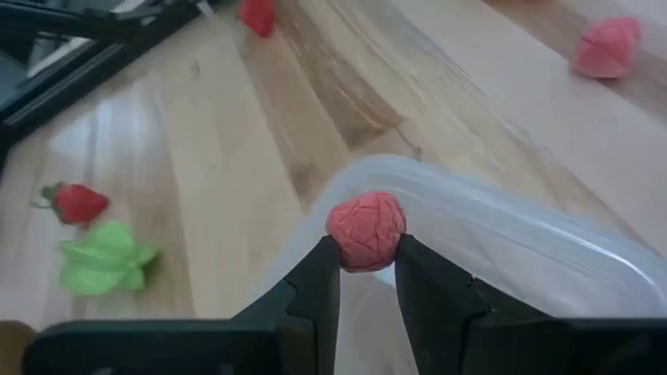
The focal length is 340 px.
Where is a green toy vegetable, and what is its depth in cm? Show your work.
Position in the image: (105, 258)
Edge pixels: (108, 222), (108, 291)
Size in the image = 291 - 222 = 69 px
Actual size ≈ 4.5 cm
Depth = focal length × actual size / size in the image = 340 × 4.5 / 69 = 22.2 cm
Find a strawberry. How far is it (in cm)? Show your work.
Position in the image: (77, 204)
Edge pixels: (62, 221), (81, 184)
Size in the image = √((81 - 62)² + (221 - 184)²) = 42 px
Actual size ≈ 3.2 cm
Depth = focal length × actual size / size in the image = 340 × 3.2 / 42 = 25.9 cm
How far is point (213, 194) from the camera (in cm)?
24.8
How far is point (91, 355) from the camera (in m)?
0.036
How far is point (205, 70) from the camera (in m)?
0.329
